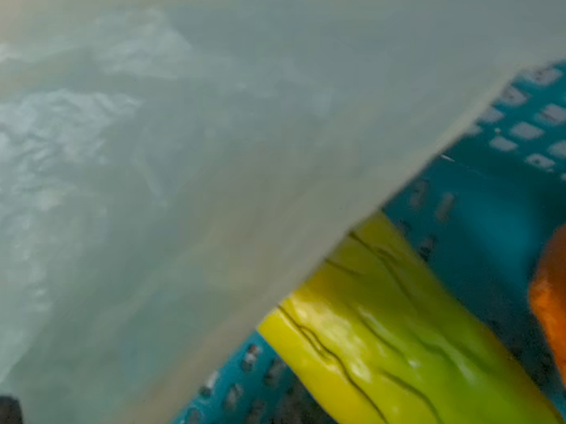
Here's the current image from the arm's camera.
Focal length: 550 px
[request] Judging by depth only, is the green-yellow fruit at <416, 378> nearer to the viewer than the point at <493, 252>? Write 1 for yes and 0 for no.
[reply] 1
[request] From this vantage point, how far off is the point at <474, 422> in meters? A rough figure will do. Digits only.
[reply] 0.17
[request] does the point at <338, 412> exceed 0.08 metres in distance from the camera
Write 1 for yes and 0 for no.
[reply] 1
[request] Can you tell if the point at <214, 421> is more than 0.1 metres away from the camera? Write 1 for yes and 0 for no.
[reply] 1
[request] Say how far the point at <474, 422> is from the green-yellow fruit at <416, 378>. Answer in meters. A rough figure will do. Digits only.
[reply] 0.02
[request] Can you estimate how far the point at <493, 252> is from the point at <214, 421> in meters? A rough figure will do. Digits only.
[reply] 0.11
